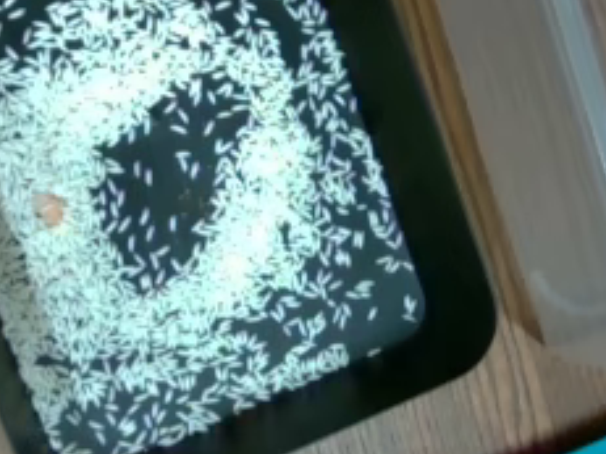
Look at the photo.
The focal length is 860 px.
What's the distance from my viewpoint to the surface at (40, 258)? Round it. around 32 centimeters
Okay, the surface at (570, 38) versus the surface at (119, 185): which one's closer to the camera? the surface at (570, 38)
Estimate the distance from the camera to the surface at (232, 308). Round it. around 34 centimeters
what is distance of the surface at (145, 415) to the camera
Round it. around 33 centimeters
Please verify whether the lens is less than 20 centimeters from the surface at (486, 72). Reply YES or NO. NO
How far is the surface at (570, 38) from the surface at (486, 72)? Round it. around 8 centimeters
